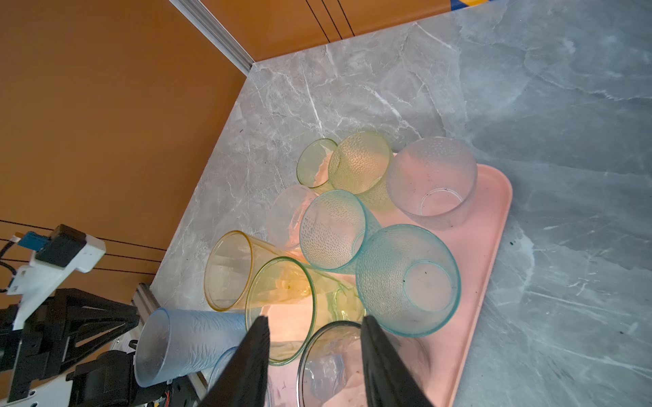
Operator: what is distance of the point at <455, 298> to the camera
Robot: Approx. 16 centimeters.
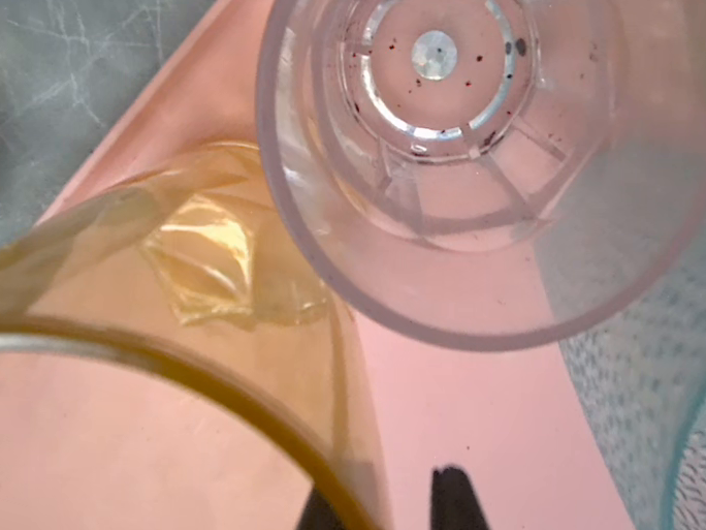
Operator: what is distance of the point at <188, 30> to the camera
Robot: Approx. 20 centimeters.
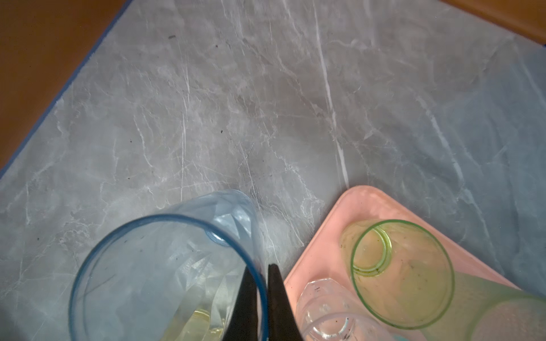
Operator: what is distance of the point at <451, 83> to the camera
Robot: Approx. 24 centimeters.
